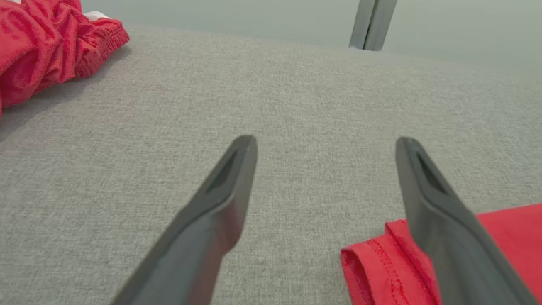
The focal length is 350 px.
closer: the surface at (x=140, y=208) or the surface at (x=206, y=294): surface at (x=206, y=294)
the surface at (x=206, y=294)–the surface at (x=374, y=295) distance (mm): 117
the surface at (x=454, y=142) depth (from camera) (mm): 273
